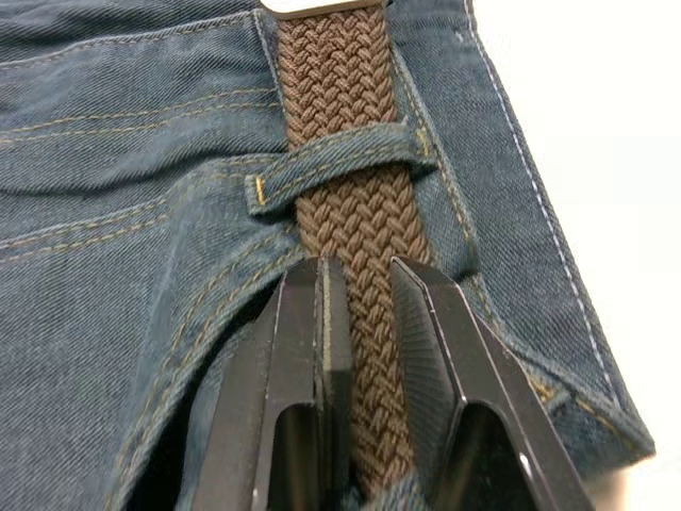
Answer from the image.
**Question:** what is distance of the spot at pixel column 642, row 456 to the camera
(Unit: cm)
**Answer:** 7.3 centimetres.

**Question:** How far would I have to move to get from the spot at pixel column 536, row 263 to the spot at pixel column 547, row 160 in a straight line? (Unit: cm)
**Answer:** 4.1 centimetres.

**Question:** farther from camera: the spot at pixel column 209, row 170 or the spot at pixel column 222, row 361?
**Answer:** The spot at pixel column 209, row 170.

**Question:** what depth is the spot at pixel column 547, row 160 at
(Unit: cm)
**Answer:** 12.6 centimetres.

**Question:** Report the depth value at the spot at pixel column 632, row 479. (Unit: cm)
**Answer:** 8.5 centimetres.

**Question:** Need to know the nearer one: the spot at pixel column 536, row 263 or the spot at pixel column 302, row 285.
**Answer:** The spot at pixel column 302, row 285.

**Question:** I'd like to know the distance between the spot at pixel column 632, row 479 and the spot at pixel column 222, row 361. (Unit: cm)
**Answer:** 8.8 centimetres.

